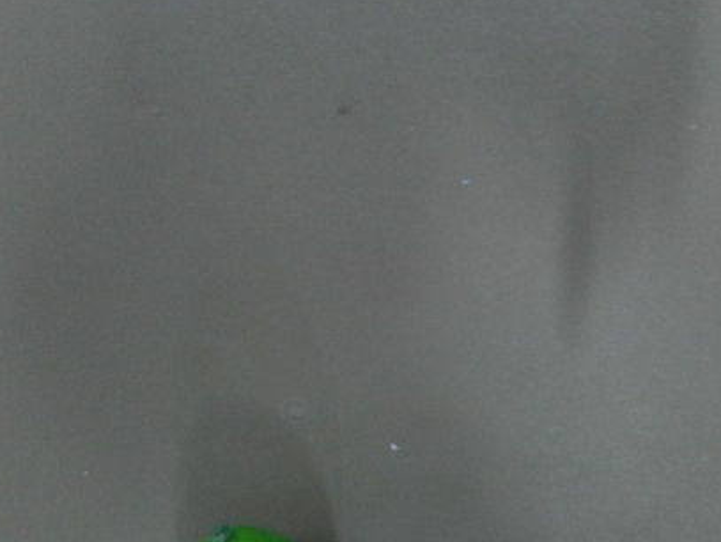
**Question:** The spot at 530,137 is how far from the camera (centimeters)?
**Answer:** about 23.4 centimeters

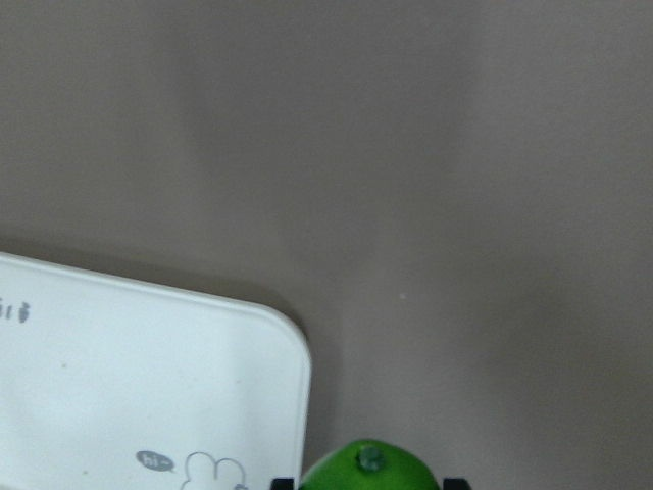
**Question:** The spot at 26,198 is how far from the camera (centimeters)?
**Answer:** about 28.1 centimeters

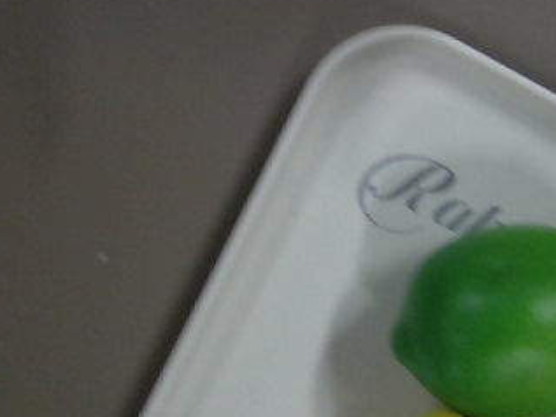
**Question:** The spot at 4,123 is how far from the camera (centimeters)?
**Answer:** about 25.8 centimeters

